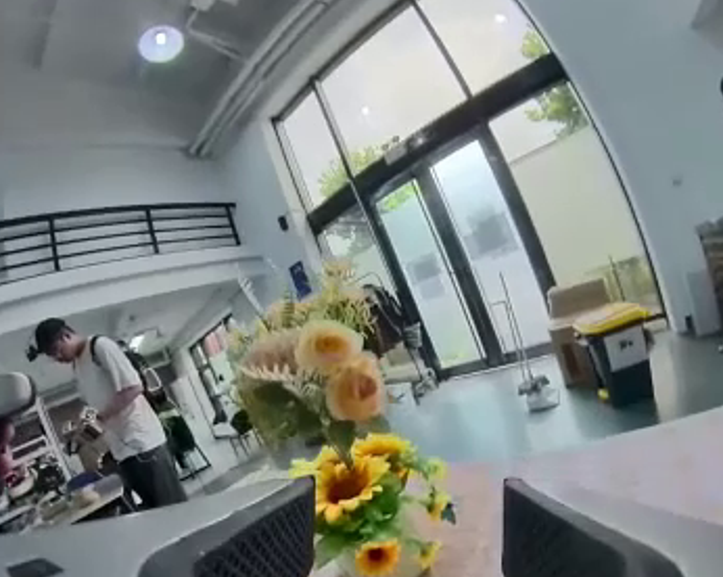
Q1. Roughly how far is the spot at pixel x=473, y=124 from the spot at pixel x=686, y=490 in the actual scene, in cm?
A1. 328.9 cm

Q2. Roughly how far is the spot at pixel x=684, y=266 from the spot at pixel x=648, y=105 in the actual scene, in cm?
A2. 131.4 cm

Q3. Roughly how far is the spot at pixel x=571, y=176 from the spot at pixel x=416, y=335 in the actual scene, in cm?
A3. 213.7 cm

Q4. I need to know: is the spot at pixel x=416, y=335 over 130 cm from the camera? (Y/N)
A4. Y

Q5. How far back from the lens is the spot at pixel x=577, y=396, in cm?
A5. 172.6 cm

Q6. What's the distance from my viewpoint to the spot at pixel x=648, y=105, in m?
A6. 1.733 m

